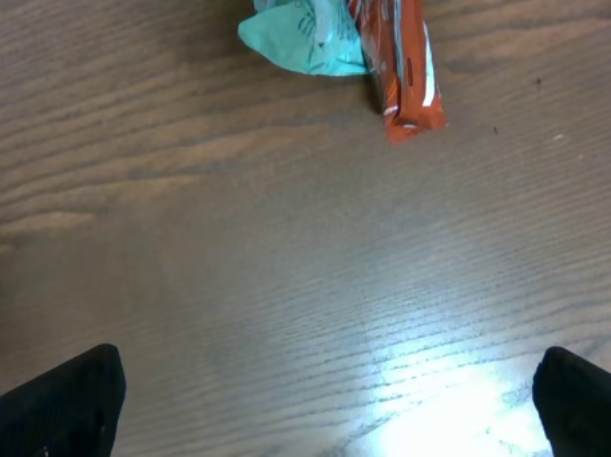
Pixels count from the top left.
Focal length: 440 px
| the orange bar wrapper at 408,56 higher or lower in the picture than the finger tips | higher |
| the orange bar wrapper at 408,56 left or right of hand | right |
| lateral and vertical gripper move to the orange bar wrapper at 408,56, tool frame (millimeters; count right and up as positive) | (45, 48) |
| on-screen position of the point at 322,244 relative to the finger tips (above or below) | above |
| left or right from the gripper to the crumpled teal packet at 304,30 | left |
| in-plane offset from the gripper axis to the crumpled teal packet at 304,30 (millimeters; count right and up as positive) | (-10, 60) |
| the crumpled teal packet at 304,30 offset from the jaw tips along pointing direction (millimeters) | 174 |
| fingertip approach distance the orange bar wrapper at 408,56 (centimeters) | 17 |
